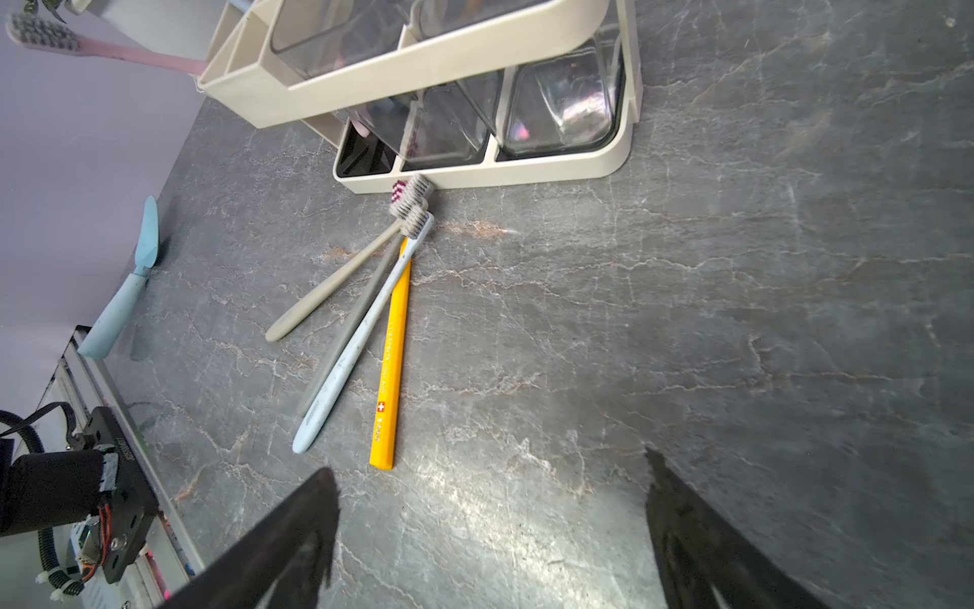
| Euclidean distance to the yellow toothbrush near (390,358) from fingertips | 14.0 cm |
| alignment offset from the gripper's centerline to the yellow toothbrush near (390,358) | 6.5 cm left / 4.4 cm down |
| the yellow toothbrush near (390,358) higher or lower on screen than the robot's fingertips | higher |
